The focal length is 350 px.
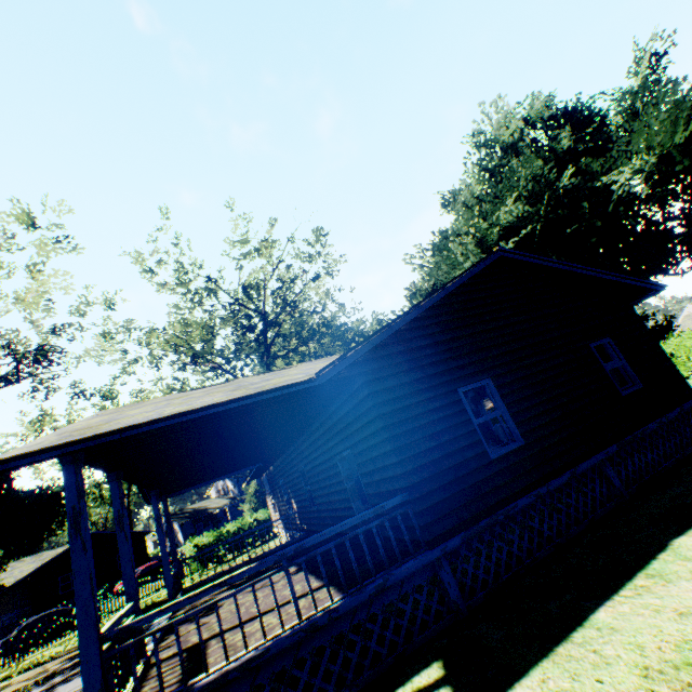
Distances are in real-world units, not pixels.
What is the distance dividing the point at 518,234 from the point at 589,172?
9.06 metres

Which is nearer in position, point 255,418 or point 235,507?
point 255,418

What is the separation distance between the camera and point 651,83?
28.8 meters

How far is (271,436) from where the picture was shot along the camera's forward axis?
10227 mm

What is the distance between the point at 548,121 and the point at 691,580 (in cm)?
3517

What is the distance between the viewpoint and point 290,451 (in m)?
14.4

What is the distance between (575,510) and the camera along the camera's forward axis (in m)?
8.41

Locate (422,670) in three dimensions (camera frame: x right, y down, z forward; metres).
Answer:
(1.06, 4.53, 4.82)

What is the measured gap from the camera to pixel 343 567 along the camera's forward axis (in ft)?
24.8

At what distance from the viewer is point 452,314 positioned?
8.66 m

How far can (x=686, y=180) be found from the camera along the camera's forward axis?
24.7m

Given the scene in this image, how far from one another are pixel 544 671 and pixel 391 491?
336cm

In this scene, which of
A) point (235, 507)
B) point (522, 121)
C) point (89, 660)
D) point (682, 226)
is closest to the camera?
point (89, 660)

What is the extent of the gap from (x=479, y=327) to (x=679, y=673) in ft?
21.5

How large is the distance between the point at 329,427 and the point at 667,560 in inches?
270

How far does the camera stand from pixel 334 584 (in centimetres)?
659

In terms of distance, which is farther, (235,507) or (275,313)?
(235,507)

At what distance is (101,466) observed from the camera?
6.41 meters

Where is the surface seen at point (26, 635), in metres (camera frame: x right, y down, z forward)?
(-17.39, 15.74, 18.83)

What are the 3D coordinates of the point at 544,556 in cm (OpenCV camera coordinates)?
(385, 408, 671)

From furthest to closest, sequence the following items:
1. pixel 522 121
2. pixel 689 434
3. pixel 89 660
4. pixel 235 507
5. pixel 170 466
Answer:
1. pixel 235 507
2. pixel 522 121
3. pixel 689 434
4. pixel 170 466
5. pixel 89 660

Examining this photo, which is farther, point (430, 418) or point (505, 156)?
point (505, 156)

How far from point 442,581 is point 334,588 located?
1.96 meters
